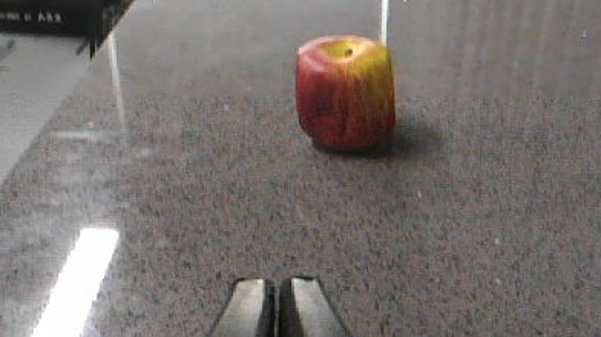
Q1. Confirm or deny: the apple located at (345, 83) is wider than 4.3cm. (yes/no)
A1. yes

